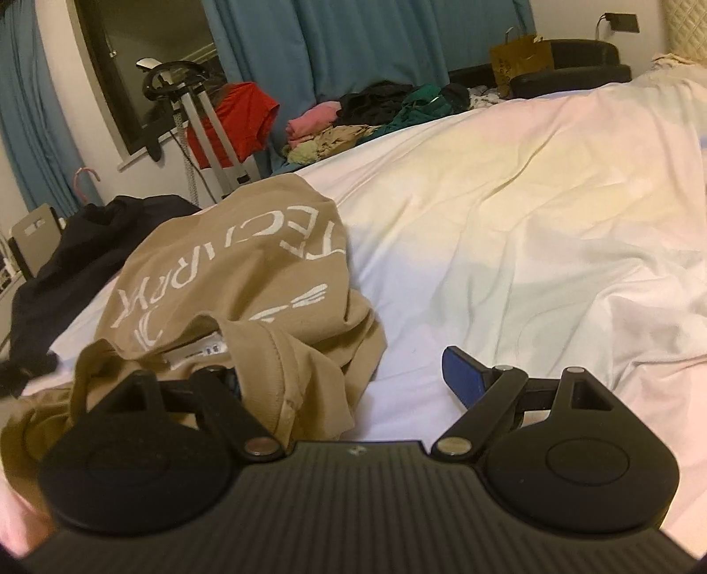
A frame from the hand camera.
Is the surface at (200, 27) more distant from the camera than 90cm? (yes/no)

yes

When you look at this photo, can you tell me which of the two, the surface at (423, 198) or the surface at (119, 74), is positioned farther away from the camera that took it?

the surface at (119, 74)

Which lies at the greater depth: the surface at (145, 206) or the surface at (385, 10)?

the surface at (385, 10)

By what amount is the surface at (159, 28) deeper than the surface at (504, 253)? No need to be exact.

~87cm

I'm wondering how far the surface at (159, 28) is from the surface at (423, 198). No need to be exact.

~184cm

